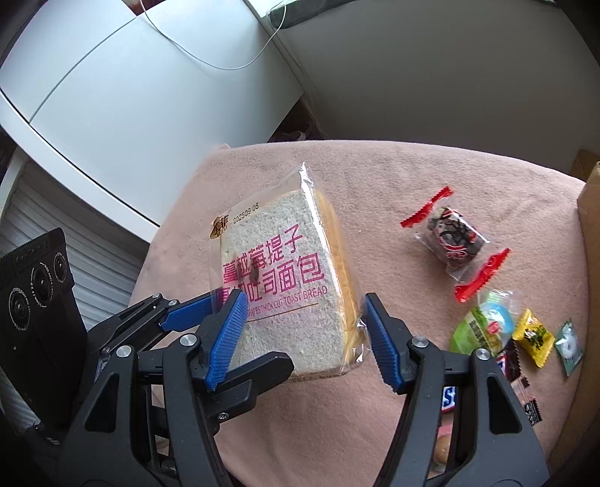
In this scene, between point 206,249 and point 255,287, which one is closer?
point 255,287

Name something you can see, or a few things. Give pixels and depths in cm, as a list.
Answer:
- bread (284, 277): 11.5 cm
- green packet (479, 330): 11.1 cm
- white cabinet (131, 112): 31.0 cm

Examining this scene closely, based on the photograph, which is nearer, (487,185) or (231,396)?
(231,396)

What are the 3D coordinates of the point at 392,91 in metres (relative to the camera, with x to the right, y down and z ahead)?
(0.265, -0.419, 0.534)

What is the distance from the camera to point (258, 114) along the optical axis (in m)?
0.573

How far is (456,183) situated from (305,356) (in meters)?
0.199

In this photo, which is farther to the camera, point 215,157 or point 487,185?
point 215,157

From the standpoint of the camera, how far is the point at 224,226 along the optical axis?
0.491 ft

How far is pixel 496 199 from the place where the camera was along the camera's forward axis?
153mm

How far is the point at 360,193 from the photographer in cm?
22.8

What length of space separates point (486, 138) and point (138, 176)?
0.909 meters

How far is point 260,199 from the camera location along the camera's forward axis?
13.7cm

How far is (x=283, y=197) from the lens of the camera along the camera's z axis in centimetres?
12.7

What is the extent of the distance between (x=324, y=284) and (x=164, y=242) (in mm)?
379

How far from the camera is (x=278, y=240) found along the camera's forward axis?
122 millimetres

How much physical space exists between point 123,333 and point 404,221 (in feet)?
0.740

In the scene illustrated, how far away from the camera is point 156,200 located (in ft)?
1.350

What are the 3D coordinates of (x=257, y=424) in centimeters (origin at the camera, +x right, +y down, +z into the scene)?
(-3.9, 17.2, 15.6)
